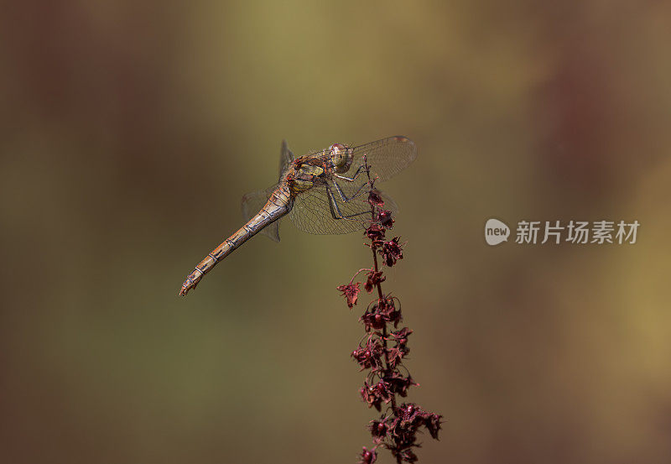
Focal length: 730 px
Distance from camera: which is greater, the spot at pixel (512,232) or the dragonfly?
spot at pixel (512,232)
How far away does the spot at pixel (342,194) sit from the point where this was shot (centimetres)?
12.8
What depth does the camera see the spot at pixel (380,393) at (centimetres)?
9.8
